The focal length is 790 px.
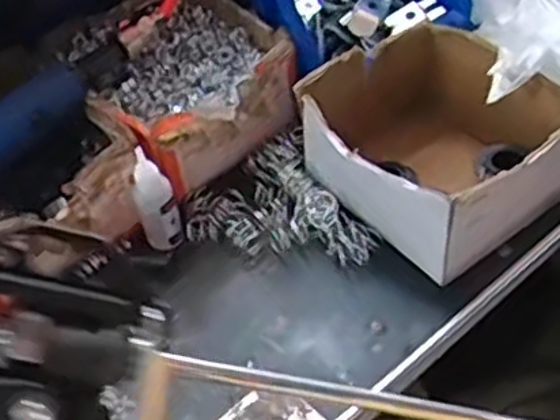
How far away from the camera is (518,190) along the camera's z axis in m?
0.475

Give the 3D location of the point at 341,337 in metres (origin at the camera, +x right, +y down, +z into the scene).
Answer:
(0.038, 0.078, 0.485)

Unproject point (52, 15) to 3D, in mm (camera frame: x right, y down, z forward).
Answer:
(-182, -155, 631)

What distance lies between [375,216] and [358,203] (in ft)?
0.052

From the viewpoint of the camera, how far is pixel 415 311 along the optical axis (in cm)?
48.8

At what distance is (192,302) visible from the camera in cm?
50.7

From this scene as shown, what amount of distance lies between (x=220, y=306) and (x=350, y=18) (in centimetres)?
25.1

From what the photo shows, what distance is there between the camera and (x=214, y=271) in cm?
52.6

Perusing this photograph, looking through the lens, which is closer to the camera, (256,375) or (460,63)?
(256,375)

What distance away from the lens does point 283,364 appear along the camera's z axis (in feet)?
1.573

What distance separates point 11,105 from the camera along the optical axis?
52.9cm

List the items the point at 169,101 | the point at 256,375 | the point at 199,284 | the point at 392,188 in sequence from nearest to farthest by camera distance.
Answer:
the point at 256,375 < the point at 392,188 < the point at 199,284 < the point at 169,101

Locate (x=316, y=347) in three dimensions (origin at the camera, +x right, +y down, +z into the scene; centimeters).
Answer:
(2.2, 8.4, 48.4)

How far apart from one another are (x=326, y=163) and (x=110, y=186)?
14.0cm

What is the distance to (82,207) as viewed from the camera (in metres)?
0.499

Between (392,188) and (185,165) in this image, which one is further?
(185,165)

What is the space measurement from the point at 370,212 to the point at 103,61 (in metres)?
0.220

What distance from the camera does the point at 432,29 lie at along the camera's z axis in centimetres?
56.9

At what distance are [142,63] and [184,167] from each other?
11.5 cm

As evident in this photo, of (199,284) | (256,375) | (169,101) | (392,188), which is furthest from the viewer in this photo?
(169,101)

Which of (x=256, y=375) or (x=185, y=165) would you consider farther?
(x=185, y=165)

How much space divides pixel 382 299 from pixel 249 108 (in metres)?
0.163

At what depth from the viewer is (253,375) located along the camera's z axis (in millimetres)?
289
